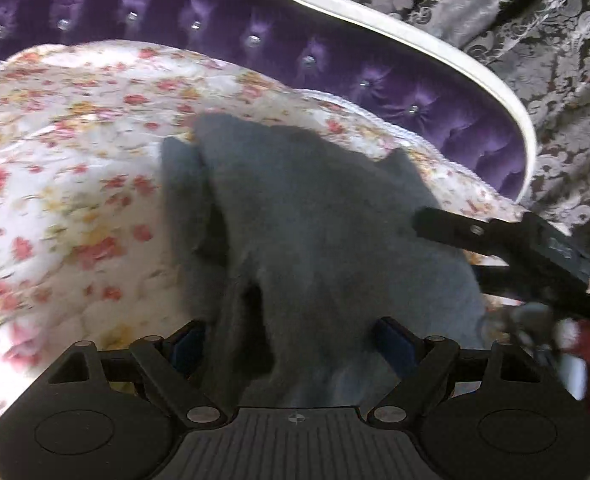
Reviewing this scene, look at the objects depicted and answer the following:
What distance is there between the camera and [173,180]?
19.0 cm

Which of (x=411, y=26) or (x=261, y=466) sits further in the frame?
(x=411, y=26)

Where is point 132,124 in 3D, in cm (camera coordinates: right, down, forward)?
(-13.4, -9.6, 22.3)

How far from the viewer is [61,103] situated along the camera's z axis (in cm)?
20.6

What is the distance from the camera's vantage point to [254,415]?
6.0 centimetres

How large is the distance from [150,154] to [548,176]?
33.54 inches

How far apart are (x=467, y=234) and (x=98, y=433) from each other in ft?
0.58

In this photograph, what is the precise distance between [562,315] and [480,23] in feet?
1.71

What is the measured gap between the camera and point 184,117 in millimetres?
261

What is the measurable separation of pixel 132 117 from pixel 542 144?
811 millimetres

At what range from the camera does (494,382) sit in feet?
0.21

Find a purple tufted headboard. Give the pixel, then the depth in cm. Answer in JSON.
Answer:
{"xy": [257, 43], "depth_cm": 40.6}

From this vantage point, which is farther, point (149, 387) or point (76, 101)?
point (76, 101)

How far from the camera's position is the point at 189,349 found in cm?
11.2

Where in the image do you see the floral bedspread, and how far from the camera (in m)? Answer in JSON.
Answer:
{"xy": [67, 170], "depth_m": 0.165}

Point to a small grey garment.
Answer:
[321,229]

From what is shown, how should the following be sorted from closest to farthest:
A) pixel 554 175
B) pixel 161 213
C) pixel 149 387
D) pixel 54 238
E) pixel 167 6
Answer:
pixel 149 387 → pixel 54 238 → pixel 161 213 → pixel 167 6 → pixel 554 175

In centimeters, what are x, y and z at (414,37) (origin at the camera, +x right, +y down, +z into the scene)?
(19.9, -34.0, 42.0)

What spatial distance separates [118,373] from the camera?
8.1 cm

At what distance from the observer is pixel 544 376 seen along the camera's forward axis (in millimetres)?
62
